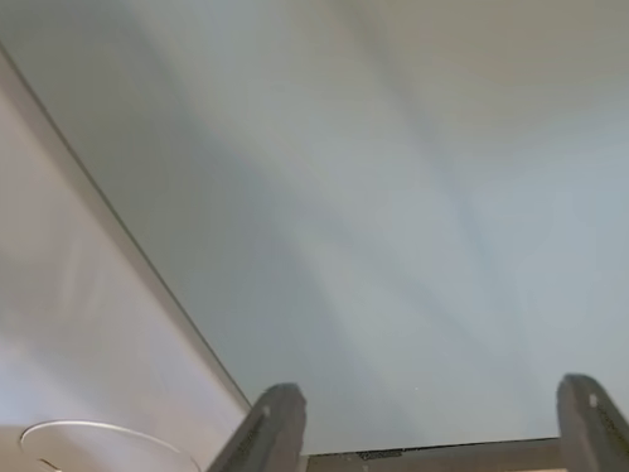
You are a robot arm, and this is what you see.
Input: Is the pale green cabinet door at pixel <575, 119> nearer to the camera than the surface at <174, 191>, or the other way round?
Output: The pale green cabinet door at pixel <575, 119>, by the look of it.
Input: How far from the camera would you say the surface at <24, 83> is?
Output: Its depth is about 8.8 inches.
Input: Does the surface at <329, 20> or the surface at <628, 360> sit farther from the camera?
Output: I'd go with the surface at <628, 360>.
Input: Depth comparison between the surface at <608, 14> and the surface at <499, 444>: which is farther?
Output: The surface at <499, 444> is further.
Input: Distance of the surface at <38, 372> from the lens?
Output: It's roughly 13.7 inches from the lens.
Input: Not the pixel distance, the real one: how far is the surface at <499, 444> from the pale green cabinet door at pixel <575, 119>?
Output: I get 12.1 inches.
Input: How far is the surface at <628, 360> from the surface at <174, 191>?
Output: ~8.6 inches
